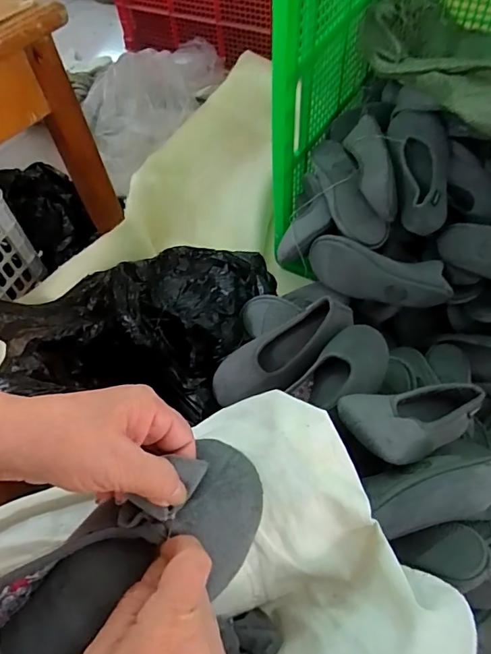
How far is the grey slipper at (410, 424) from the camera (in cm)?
55.6
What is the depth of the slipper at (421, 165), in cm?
76.2
